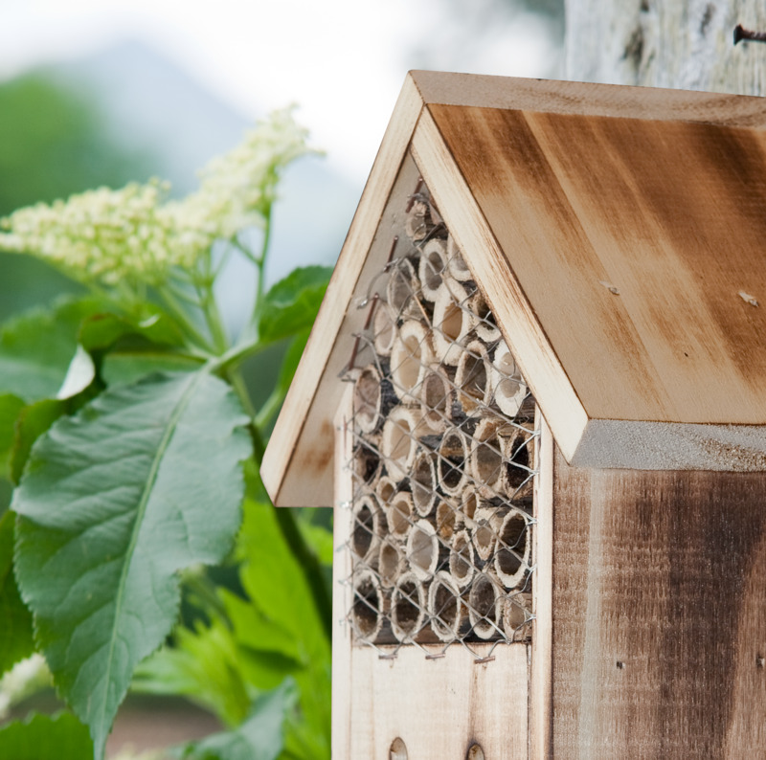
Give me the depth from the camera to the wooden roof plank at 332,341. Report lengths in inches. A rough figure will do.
12
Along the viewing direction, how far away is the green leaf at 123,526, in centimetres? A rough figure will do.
34
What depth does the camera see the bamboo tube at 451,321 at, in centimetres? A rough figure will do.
28
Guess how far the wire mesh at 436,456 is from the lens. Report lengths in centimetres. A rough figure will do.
28
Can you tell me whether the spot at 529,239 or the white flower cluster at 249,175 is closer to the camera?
spot at 529,239
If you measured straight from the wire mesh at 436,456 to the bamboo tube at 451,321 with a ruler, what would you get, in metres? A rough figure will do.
0.03
